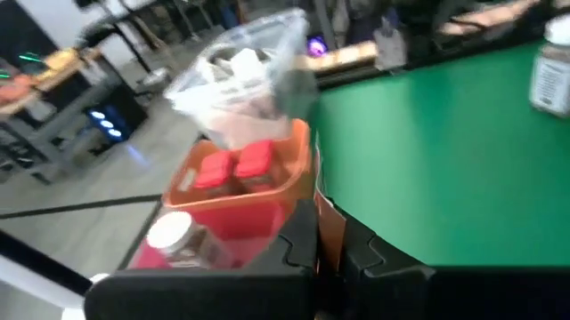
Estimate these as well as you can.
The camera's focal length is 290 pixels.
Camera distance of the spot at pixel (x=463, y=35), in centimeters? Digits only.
53.3
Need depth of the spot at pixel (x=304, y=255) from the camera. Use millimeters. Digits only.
64
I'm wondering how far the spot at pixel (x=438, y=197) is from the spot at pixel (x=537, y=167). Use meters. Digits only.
0.110
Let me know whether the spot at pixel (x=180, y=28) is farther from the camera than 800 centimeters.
No
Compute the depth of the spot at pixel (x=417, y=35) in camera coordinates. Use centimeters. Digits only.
52.5
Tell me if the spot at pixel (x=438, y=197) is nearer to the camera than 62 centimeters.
Yes
